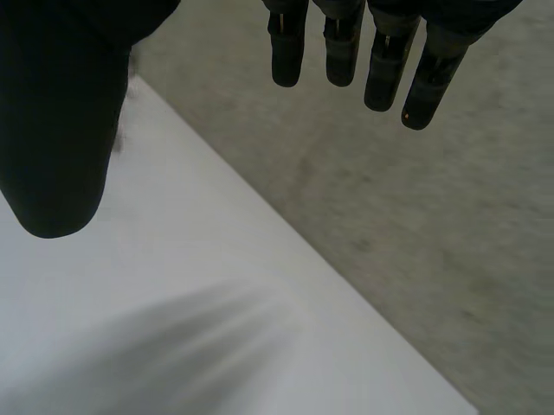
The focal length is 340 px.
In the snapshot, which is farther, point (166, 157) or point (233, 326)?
point (166, 157)

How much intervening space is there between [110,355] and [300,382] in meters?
0.173

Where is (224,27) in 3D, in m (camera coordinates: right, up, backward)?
(-0.114, 0.410, -0.782)

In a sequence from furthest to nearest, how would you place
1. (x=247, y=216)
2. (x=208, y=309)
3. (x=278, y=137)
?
(x=278, y=137), (x=247, y=216), (x=208, y=309)

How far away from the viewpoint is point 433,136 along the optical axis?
0.588 metres

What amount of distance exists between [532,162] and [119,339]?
609mm

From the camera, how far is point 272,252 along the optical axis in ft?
1.690

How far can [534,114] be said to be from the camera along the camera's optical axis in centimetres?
52.6

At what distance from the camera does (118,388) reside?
0.654ft

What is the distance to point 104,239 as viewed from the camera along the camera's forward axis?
11.52 inches

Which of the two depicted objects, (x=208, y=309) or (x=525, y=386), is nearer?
(x=208, y=309)

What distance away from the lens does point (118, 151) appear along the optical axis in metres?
0.439

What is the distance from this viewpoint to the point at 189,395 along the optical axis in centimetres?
22.6

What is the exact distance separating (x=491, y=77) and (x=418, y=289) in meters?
0.373

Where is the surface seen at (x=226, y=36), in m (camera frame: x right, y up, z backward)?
(-0.109, 0.386, -0.779)

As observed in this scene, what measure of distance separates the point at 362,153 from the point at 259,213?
0.224 meters

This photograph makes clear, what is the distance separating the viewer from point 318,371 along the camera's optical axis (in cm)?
34.2

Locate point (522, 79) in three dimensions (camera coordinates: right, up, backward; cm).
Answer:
(39.3, 19.8, -53.4)

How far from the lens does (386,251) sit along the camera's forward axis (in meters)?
0.617

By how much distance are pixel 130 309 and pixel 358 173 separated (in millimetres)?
492

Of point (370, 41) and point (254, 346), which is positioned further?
point (370, 41)

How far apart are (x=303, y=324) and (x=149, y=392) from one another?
0.220 metres

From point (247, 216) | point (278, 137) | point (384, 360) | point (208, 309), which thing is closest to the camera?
point (208, 309)
